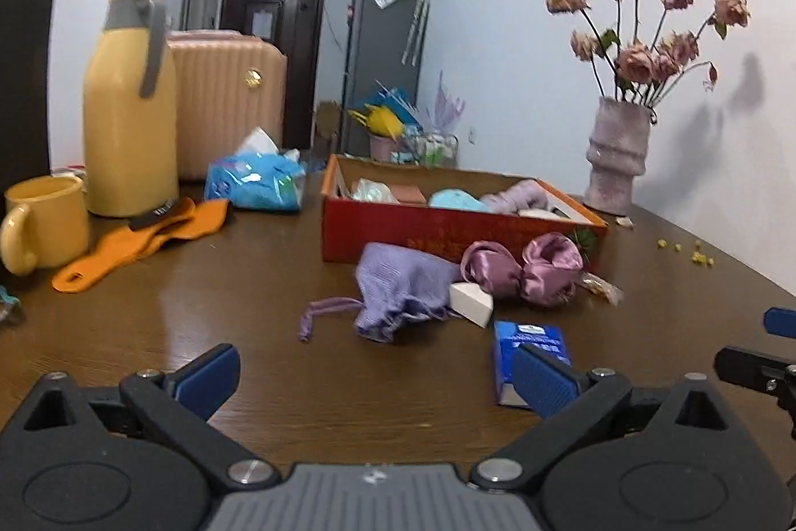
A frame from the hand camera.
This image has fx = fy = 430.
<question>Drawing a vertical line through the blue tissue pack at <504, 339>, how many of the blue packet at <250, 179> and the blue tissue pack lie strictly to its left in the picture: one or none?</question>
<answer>one</answer>
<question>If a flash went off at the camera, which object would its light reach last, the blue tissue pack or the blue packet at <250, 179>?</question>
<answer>the blue packet</answer>
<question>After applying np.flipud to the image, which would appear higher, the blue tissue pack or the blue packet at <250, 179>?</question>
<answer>the blue tissue pack</answer>
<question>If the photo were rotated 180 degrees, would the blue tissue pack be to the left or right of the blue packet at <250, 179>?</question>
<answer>left</answer>
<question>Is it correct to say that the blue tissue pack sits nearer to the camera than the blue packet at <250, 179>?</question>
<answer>yes</answer>
